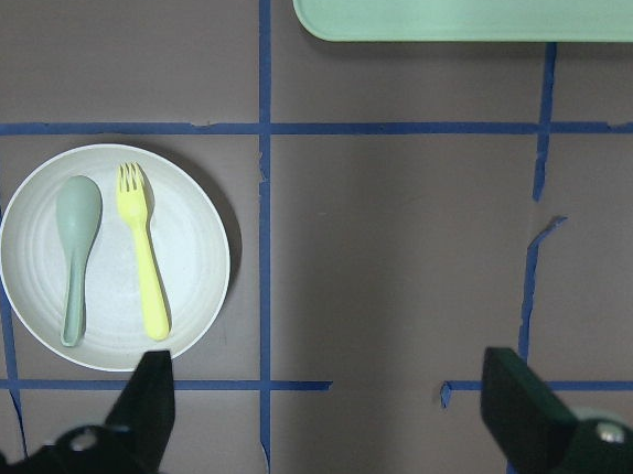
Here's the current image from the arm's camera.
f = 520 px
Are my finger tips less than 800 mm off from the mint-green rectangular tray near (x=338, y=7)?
yes
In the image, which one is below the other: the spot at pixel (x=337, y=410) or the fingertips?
the spot at pixel (x=337, y=410)
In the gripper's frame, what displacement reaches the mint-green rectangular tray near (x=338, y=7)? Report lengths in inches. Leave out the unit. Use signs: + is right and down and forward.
0.8, -6.6, 11.8
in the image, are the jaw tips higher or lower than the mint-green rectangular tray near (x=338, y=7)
lower
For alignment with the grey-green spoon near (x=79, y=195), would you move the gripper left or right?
left
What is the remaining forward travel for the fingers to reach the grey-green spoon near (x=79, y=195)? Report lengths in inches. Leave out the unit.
11.3
